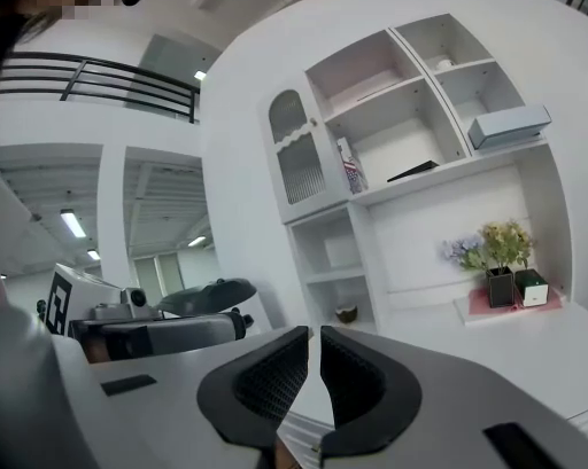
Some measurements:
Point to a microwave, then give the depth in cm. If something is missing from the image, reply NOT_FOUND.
NOT_FOUND

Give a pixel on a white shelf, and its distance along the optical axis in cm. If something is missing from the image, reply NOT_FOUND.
(459, 167), 37.0 centimeters

